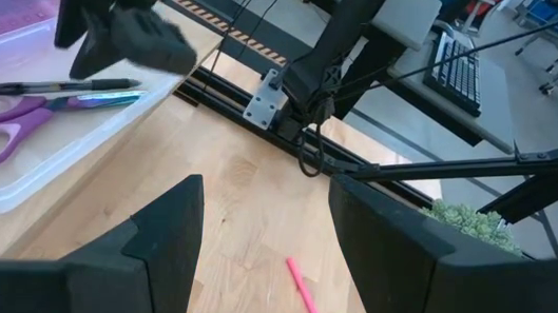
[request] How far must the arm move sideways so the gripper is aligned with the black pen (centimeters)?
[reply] Left by 13.6cm
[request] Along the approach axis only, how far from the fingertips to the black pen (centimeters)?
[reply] About 23.3cm
